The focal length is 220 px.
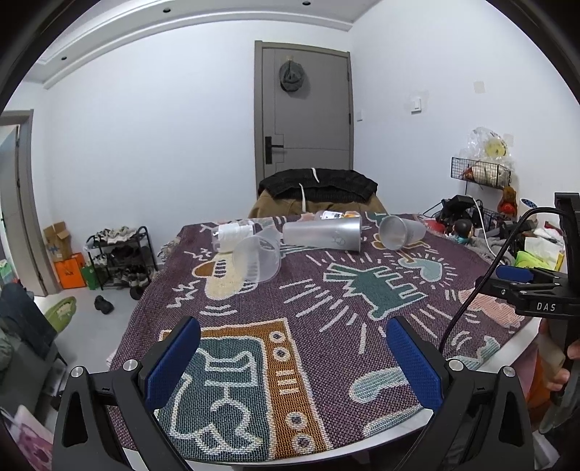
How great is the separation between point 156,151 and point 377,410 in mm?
2027

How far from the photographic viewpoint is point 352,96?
1.645 metres

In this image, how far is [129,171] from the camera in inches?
57.36

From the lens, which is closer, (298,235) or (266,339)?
(266,339)

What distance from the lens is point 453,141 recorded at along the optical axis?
820 mm

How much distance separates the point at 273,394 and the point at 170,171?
188.1 cm

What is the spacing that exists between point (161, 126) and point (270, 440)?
2027mm

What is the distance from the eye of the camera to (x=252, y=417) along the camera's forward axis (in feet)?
0.557

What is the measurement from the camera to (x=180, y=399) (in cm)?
17.8

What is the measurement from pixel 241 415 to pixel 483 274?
554 mm

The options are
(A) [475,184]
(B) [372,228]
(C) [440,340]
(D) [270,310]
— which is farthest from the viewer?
(A) [475,184]

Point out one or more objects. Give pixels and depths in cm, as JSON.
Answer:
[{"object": "white labelled container", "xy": [232, 236], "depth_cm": 50.2}]

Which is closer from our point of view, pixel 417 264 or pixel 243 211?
pixel 417 264

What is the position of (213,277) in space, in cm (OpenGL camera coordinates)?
(-15.3, -5.0, -41.6)

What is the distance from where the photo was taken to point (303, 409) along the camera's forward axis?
18.1 centimetres

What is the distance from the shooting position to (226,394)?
19.2cm

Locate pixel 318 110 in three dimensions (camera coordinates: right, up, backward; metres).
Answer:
(0.227, 1.226, -1.655)

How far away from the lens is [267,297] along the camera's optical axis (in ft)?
1.175
